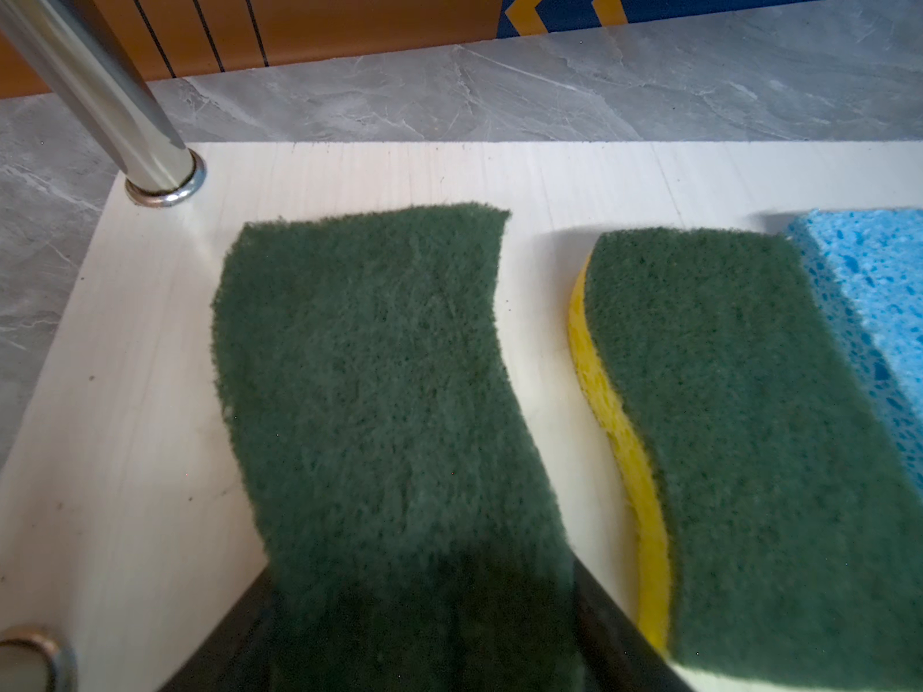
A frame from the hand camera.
The distance from the fingertips to the dark-green sponge seen at (421,436) is 3 centimeters.
The sideways and vertical offset from the gripper's axis to the blue sponge seen at (878,263) is 16 centimeters right and 5 centimeters up.
The fingertips would draw level with the blue sponge seen at (878,263) after a forward move of 7 centimeters.
To center on the dark-green-topped yellow sponge seen at (798,585), the arm must translate right.
